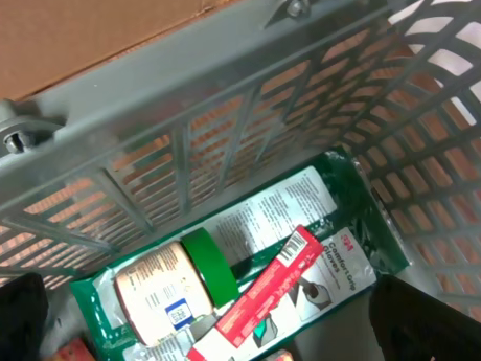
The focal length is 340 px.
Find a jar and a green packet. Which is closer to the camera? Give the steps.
Jar: pixel (178, 283), depth ≈ 25.3 cm
Green packet: pixel (318, 197), depth ≈ 34.1 cm
Comparison: 25.3 < 34.1
Answer: jar
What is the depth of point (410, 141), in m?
0.283
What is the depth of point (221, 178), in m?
0.271
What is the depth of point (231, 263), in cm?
32.4
